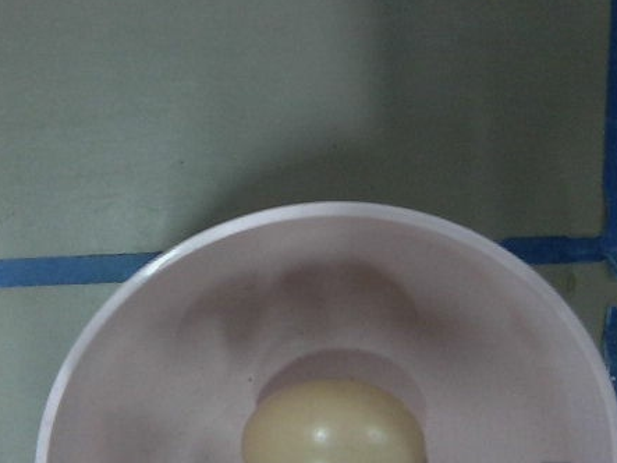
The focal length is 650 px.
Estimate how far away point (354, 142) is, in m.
0.216
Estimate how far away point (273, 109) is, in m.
0.213
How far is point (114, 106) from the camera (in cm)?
21.2
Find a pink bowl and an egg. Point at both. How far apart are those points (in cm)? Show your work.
Pink bowl: at (394, 299), depth ~ 21.4 cm
Egg: at (332, 446), depth ~ 19.3 cm
Offset in the image plane ~ 4.8 cm
Depth offset = 21.4 - 19.3 = 2.1 cm
Distance = sqrt(offset in the image plane**2 + depth offset**2) = sqrt(4.8**2 + 2.1**2) = 5.2 cm
